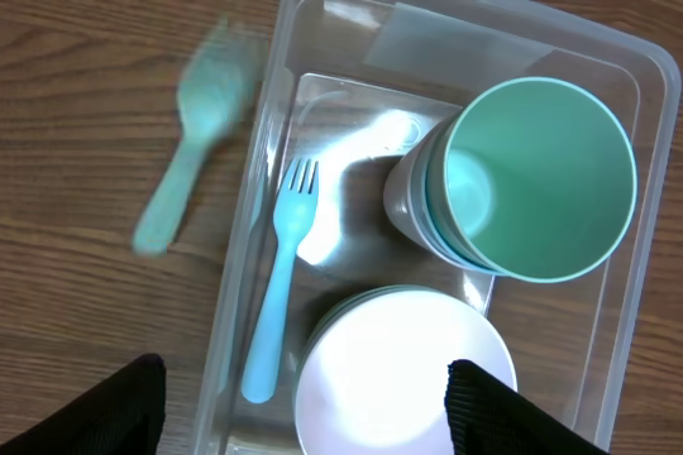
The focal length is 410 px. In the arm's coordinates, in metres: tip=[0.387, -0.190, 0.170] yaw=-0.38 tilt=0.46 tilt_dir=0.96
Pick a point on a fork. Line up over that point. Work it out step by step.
Fork: pixel (281, 298)
Going straight down, the gripper lands at: (280, 281)
Error right in the image: about 0.001 m
Error up in the image: about -0.010 m
Image right, in the arm's axes = (cos(yaw), sin(yaw)) = (cos(-0.38), sin(-0.38)) = (0.929, -0.371)
Image up, in the arm's axes = (-sin(yaw), cos(yaw)) = (0.371, 0.929)
Move = error right * image right + error up * image up = 0.001 * (0.929, -0.371) + (-0.010) * (0.371, 0.929) = (-0.003, -0.010) m
New position = tip + move = (0.387, -0.190) + (-0.003, -0.010) = (0.384, -0.200) m
Length of the move = sqrt((-0.003)^2 + (-0.010)^2) = 0.010 m
Lined up to begin with (within 0.02 m)? 0.010 < 0.02, so yes
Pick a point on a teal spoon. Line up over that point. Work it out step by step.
Teal spoon: pixel (189, 138)
Going straight down, the gripper lands at: (280, 281)
Error right in the image: about -0.058 m
Error up in the image: about 0.090 m
Image right, in the arm's axes = (cos(yaw), sin(yaw)) = (cos(-0.38), sin(-0.38)) = (0.929, -0.371)
Image up, in the arm's axes = (-sin(yaw), cos(yaw)) = (0.371, 0.929)
Move = error right * image right + error up * image up = -0.058 * (0.929, -0.371) + 0.090 * (0.371, 0.929) = (-0.020, 0.105) m
New position = tip + move = (0.387, -0.190) + (-0.020, 0.105) = (0.367, -0.085) m
Length of the move = sqrt((-0.020)^2 + 0.105^2) = 0.107 m
Lined up to begin with (within 0.02 m)? 0.107 >= 0.02, so no
